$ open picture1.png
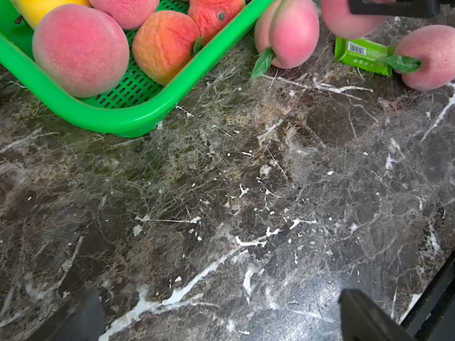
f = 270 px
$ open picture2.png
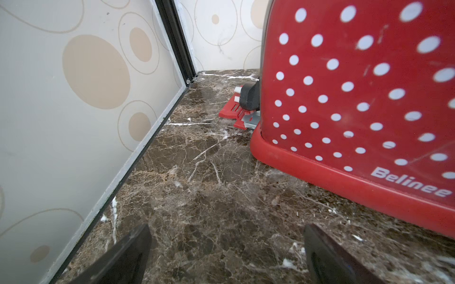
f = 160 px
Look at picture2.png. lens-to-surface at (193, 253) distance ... 16 cm.
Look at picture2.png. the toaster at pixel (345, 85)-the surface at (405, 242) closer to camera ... The toaster at pixel (345, 85).
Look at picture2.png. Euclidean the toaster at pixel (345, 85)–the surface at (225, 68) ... 38 cm.
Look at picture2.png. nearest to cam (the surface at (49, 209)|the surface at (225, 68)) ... The surface at (49, 209).
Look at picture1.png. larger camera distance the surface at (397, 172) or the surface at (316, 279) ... The surface at (397, 172).
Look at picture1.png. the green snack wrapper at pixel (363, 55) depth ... 36 cm.
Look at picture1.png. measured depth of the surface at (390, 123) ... 36 cm.
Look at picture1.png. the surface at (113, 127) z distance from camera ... 19 cm.
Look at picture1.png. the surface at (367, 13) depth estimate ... 26 cm.
